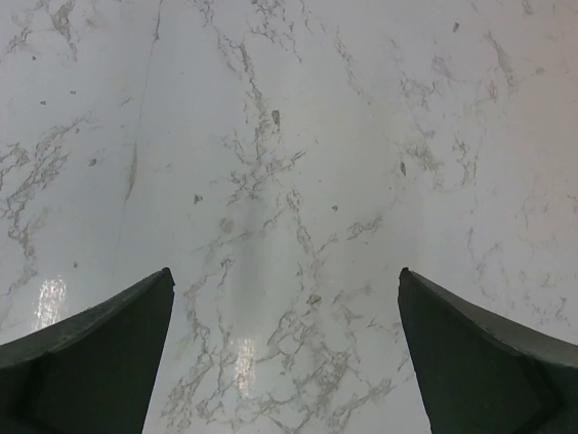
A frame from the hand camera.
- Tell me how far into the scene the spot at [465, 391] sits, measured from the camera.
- around 9 centimeters
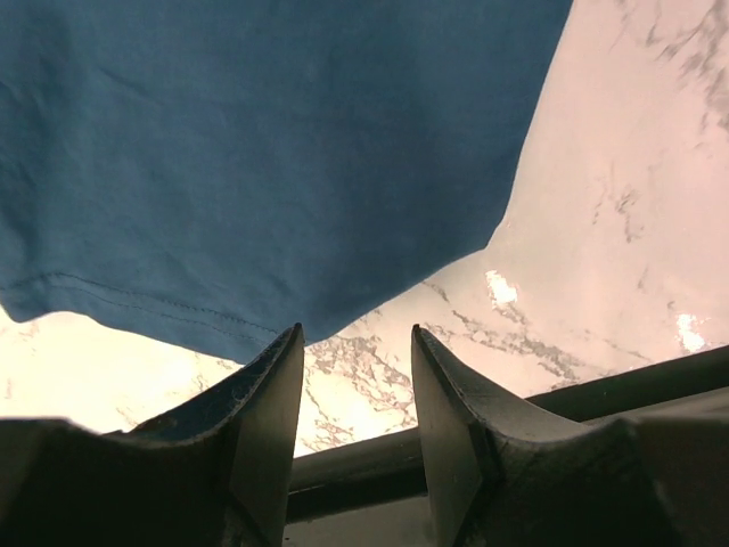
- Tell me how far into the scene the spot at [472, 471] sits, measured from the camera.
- around 7 centimeters
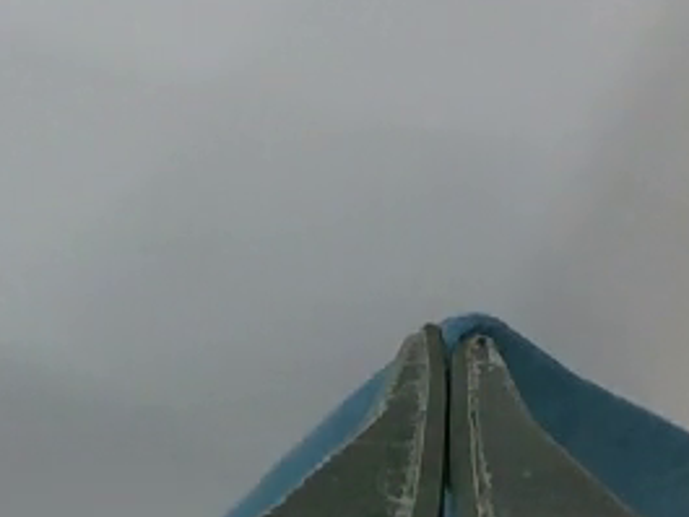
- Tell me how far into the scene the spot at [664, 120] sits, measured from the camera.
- around 61 centimeters
